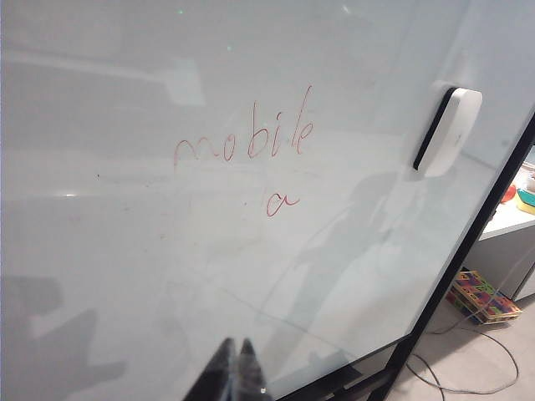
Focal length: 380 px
### how far r the fingers from the writing seen at (244, 144)
Answer in cm.
Straight-line range from the fingertips to the writing seen at (244, 144): 29 cm.

